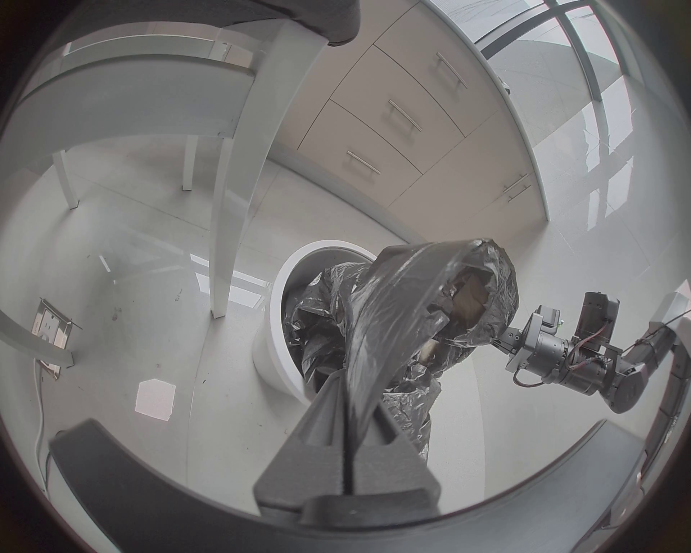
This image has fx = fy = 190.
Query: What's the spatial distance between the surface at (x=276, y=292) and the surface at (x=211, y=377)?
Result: 264 millimeters
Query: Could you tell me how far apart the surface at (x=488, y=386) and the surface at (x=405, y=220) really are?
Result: 1026 millimeters
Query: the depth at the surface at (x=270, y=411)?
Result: 299 millimeters
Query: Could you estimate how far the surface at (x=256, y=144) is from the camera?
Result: 93 millimeters
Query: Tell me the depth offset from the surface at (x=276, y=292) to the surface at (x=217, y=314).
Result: 133 millimeters
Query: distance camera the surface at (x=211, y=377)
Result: 266 millimeters
